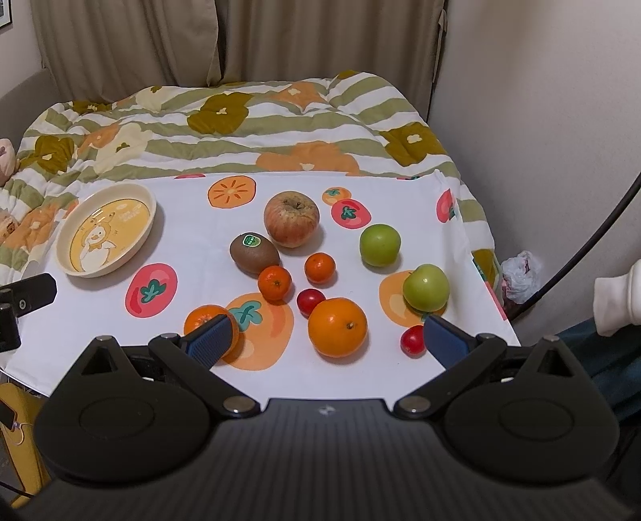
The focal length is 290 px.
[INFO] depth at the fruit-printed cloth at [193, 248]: 39 cm
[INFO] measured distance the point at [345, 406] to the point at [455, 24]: 145 cm
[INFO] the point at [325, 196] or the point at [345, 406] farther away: the point at [325, 196]
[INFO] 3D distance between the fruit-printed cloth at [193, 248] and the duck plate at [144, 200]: 14 cm
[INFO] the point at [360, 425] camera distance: 5 cm
